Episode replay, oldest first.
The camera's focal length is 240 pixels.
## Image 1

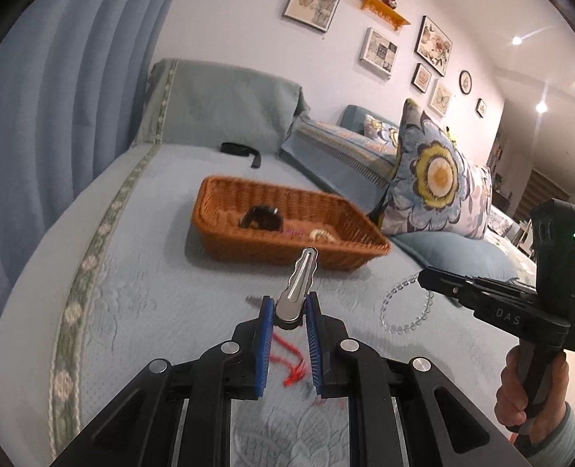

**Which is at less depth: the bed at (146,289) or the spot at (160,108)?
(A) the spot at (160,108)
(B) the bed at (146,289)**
B

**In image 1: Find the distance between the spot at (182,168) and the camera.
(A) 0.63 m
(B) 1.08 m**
A

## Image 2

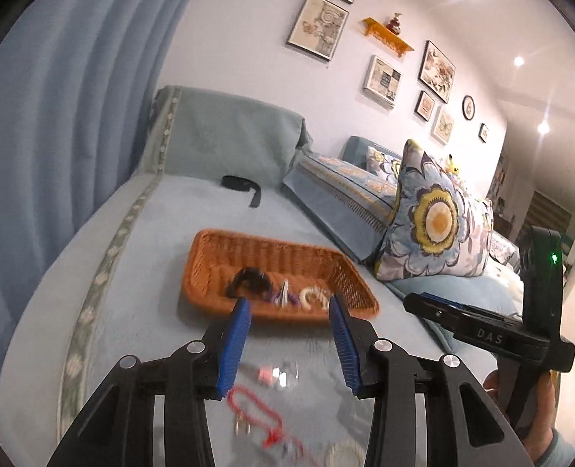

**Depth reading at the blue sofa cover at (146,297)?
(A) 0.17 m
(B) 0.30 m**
B

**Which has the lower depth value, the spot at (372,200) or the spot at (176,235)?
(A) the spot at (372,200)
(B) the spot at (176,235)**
B

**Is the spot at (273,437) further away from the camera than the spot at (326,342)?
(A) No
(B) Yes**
A

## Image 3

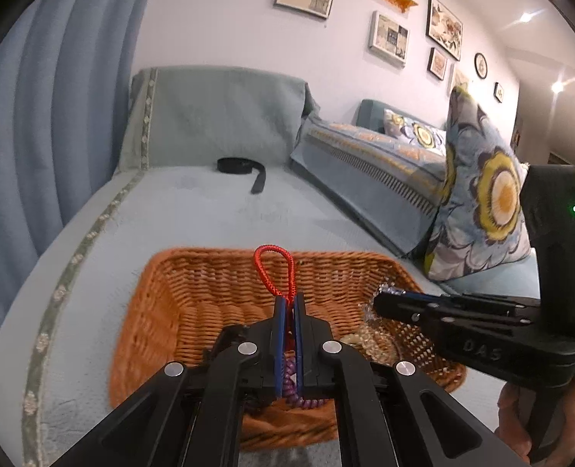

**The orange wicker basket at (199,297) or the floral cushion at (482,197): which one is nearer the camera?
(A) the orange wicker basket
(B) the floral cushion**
A

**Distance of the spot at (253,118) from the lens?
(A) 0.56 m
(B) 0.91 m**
B

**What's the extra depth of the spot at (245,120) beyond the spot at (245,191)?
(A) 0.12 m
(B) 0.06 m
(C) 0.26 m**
C

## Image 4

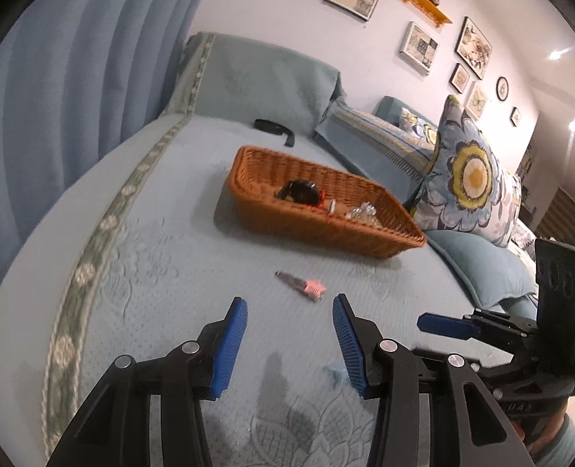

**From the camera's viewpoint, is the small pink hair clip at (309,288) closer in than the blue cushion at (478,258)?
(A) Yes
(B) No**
A

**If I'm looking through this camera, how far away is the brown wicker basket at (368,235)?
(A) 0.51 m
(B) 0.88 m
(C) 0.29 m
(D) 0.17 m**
C

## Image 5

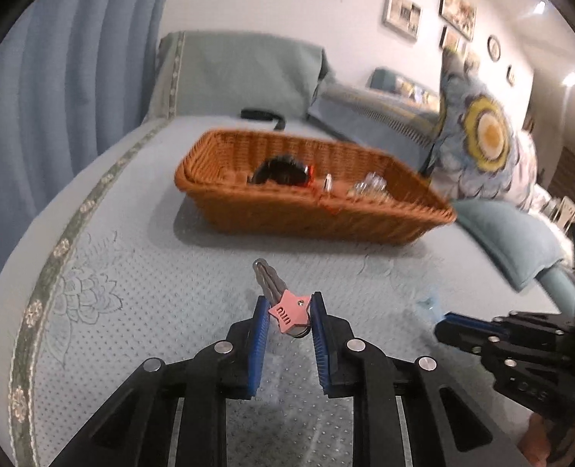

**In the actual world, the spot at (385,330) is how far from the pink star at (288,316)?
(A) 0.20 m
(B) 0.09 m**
B

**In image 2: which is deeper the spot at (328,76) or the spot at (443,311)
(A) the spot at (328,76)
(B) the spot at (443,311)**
A

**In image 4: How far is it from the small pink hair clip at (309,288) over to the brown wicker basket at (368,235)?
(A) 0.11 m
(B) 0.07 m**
A

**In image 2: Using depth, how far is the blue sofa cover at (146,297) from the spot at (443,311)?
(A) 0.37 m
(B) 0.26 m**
A

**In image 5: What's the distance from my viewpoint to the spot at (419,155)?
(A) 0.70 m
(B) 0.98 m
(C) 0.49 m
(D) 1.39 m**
C

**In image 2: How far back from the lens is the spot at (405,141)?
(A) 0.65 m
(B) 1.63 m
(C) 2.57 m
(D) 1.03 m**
B

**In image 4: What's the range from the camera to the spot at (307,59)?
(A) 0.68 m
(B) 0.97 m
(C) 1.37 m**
B

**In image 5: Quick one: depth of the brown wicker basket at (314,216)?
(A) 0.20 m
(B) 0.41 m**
A

